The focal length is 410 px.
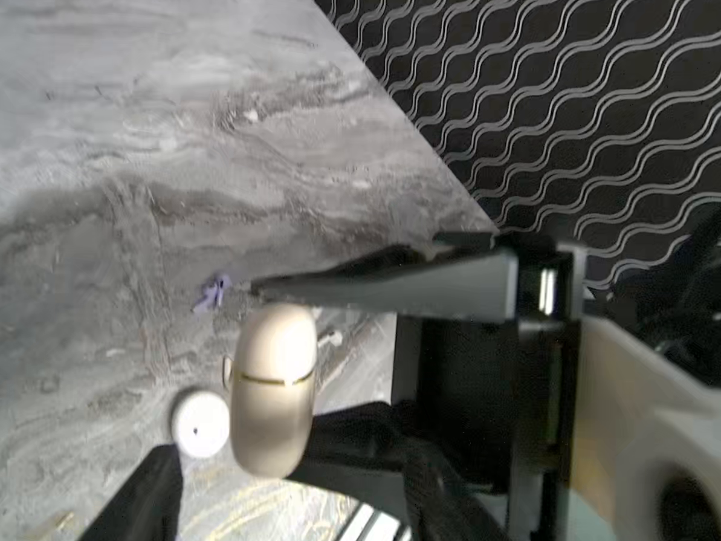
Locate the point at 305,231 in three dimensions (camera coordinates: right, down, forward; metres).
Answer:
(-0.071, -0.047, 0.494)

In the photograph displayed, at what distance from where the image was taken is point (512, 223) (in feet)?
2.50

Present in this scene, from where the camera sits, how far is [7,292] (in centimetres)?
29.3

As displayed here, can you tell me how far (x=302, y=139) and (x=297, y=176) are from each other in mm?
64

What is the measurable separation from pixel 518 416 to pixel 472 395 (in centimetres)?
1.8

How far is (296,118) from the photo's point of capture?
561 millimetres

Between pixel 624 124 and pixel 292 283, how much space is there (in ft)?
2.08

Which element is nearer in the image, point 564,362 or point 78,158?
point 564,362

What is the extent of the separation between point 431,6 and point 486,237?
622 millimetres

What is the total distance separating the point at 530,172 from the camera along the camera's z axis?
27.58 inches

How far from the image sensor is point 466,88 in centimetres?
68.9

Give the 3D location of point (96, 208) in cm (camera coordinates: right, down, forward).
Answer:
(-25.9, -5.7, 35.7)

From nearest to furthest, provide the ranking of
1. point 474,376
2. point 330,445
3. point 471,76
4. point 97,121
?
point 330,445, point 474,376, point 97,121, point 471,76

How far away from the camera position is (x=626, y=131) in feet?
1.98

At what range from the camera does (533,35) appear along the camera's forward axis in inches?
23.79

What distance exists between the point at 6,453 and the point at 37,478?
2.7 centimetres

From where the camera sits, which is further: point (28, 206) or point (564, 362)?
point (28, 206)

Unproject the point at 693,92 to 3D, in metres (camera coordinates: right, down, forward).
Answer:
(0.397, -0.205, 0.548)

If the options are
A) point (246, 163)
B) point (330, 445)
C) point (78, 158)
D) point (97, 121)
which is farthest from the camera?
point (246, 163)

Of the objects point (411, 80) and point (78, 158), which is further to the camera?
point (411, 80)

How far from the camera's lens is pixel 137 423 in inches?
12.55

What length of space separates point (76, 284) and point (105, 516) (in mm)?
331

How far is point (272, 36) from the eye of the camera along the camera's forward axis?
60.4cm
